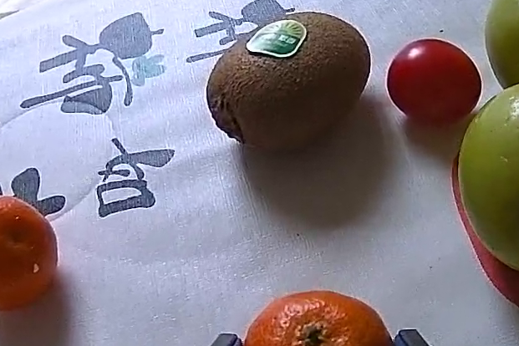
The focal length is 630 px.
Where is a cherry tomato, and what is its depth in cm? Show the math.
Position in the image: (435, 81)
Edge pixels: (419, 121), (448, 42)
Size in pixels = sqrt((448 - 419)^2 + (121 - 42)^2) = 84 px
Real size ≈ 3.0 cm
Depth = focal length * real size / size in pixels = 630 * 3.0 / 84 = 22.5 cm
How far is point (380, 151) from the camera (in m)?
0.216
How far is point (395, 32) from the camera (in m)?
0.258
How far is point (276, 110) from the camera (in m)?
0.198
